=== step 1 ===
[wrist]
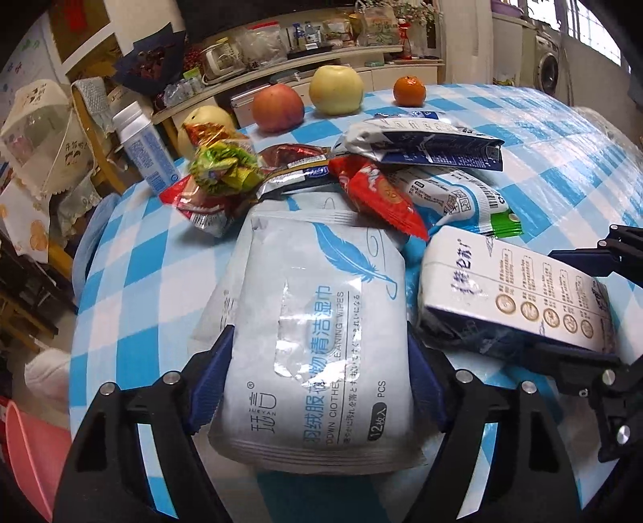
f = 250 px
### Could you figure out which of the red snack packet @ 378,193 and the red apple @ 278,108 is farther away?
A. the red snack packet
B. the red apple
B.

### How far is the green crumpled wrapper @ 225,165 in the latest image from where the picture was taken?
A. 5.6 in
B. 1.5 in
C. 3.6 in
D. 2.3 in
A.

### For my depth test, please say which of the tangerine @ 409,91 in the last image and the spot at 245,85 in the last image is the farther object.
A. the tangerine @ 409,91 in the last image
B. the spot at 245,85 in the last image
B.

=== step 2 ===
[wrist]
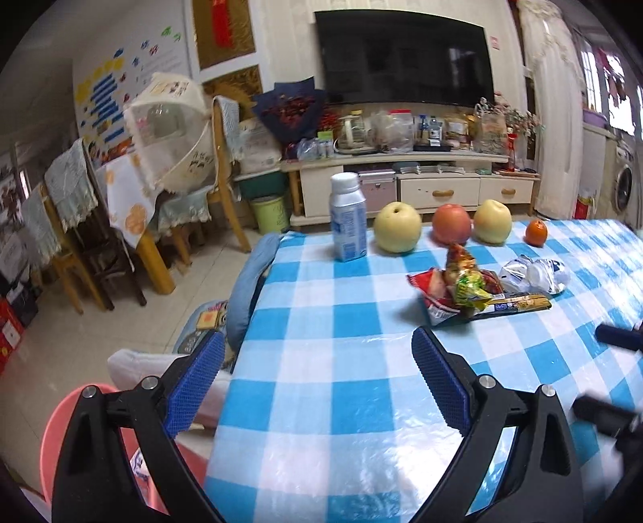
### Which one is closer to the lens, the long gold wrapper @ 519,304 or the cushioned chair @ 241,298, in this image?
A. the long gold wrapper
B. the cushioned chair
A.

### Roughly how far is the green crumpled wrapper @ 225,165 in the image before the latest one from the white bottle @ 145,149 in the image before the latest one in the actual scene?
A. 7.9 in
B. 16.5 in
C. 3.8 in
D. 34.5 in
A.

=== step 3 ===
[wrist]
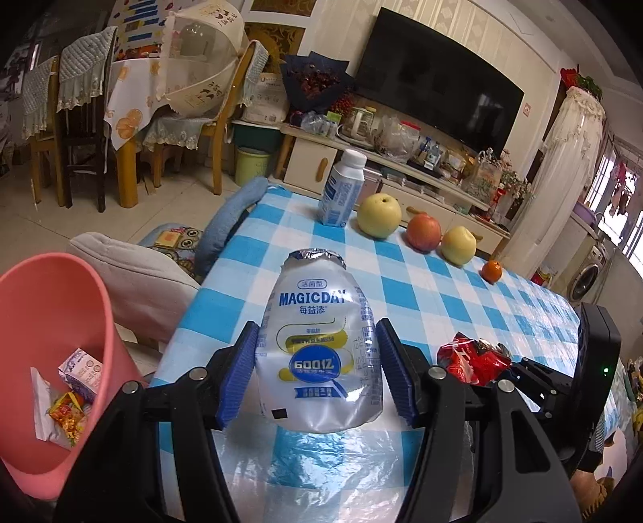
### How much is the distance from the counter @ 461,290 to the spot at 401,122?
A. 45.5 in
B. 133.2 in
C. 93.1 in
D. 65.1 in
A.

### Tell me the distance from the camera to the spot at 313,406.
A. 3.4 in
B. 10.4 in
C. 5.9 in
A.

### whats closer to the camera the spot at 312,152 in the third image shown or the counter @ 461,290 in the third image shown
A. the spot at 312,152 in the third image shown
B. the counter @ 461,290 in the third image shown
B.

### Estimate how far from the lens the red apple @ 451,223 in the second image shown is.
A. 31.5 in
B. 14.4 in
B.

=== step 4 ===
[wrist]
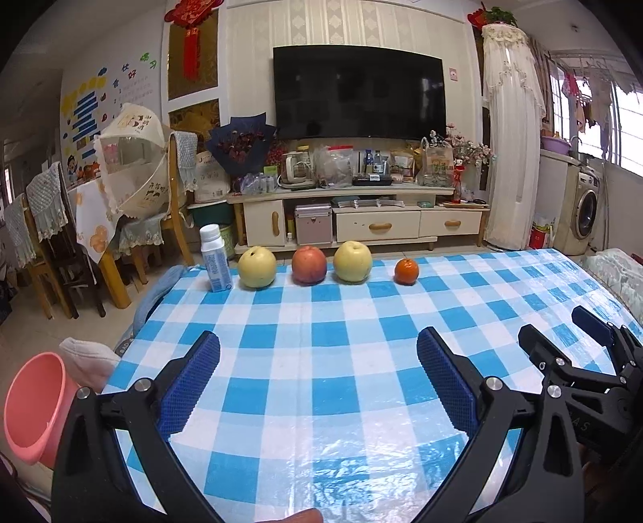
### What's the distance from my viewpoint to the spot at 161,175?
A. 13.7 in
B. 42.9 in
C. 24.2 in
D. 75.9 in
B.

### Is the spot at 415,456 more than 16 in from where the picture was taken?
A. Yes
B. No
B.

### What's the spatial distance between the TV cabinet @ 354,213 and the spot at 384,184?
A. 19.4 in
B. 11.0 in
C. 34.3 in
B.

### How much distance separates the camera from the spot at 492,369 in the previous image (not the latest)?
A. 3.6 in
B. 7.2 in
B.

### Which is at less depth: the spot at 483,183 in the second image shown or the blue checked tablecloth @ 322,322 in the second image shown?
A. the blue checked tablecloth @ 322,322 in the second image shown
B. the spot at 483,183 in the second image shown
A.

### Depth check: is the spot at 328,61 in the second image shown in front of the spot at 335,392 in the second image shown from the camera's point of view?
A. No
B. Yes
A.

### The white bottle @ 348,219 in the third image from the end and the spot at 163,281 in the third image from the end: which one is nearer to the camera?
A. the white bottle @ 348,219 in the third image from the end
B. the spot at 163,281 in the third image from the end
A.

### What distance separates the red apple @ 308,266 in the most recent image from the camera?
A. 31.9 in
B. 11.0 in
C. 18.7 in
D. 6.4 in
C.

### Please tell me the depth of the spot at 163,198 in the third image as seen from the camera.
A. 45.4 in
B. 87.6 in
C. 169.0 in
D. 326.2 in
A.

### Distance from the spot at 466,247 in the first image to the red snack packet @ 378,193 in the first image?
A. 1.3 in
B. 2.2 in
B.

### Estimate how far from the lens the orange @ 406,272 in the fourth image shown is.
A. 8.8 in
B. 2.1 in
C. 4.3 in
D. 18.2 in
D.

